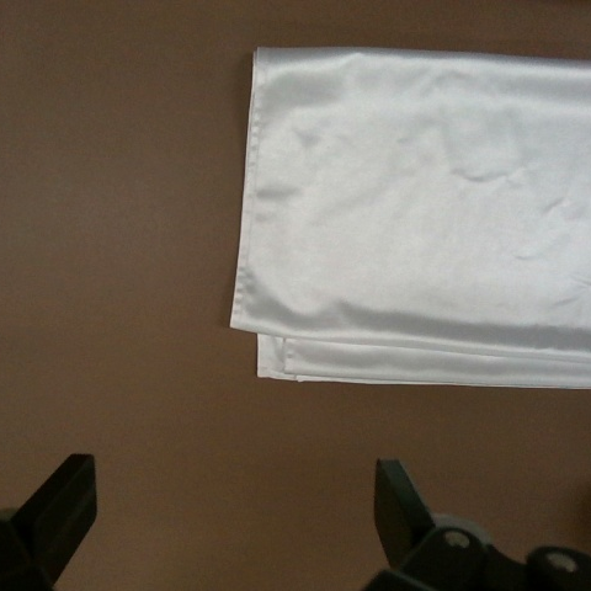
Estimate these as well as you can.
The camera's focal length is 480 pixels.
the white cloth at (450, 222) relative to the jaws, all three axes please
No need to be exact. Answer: right 214 mm, then up 117 mm, then forward 375 mm
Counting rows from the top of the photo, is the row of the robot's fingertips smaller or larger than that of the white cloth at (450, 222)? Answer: larger
